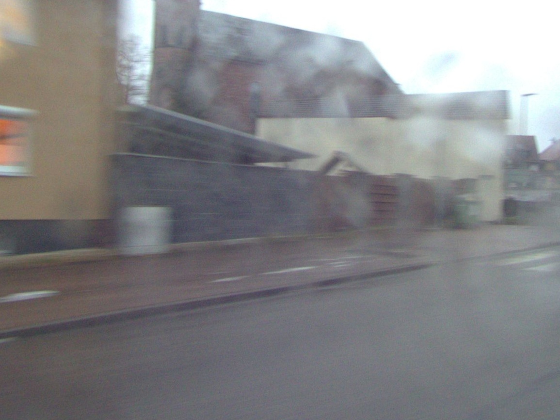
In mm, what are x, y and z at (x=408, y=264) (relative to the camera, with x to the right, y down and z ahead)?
(2546, 1033, 9422)

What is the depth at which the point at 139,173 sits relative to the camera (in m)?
10.4

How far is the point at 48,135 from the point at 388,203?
11.1 metres

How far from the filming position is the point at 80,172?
1030cm

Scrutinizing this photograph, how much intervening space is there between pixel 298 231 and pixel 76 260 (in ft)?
20.6

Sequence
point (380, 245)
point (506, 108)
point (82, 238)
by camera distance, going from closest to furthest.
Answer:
1. point (82, 238)
2. point (380, 245)
3. point (506, 108)

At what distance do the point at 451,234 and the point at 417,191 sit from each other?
3.70 metres

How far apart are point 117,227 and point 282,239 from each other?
4630mm

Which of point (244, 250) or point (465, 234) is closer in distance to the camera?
point (244, 250)

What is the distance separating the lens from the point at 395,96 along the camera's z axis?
28.3 meters

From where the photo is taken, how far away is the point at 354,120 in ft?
88.9

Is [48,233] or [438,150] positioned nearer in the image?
[48,233]

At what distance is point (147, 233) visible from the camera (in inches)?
404

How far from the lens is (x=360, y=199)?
1556 centimetres

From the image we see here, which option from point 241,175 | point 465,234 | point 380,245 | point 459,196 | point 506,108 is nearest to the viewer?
point 380,245

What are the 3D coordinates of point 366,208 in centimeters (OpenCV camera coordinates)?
(291, -4, 1592)

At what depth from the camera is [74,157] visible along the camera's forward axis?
33.4 ft

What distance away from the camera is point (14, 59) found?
9287 millimetres

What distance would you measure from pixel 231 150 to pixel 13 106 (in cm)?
682

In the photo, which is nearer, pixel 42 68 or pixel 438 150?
pixel 42 68

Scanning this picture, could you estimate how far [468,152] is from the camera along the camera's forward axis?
24569 millimetres

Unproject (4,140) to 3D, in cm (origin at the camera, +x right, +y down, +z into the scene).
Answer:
(-530, -129, 925)

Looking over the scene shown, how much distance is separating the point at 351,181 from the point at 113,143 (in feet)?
24.7
